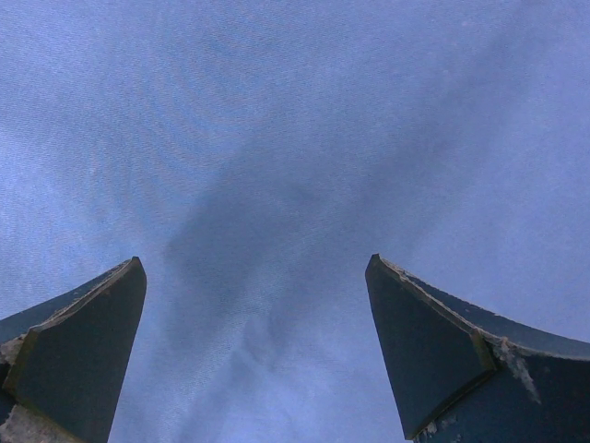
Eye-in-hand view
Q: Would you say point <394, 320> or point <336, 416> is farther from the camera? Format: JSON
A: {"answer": "point <336, 416>"}
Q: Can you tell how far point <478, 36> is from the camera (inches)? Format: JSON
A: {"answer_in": 7.4}
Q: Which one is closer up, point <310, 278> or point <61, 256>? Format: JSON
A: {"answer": "point <61, 256>"}
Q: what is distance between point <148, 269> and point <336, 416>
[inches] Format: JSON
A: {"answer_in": 4.9}
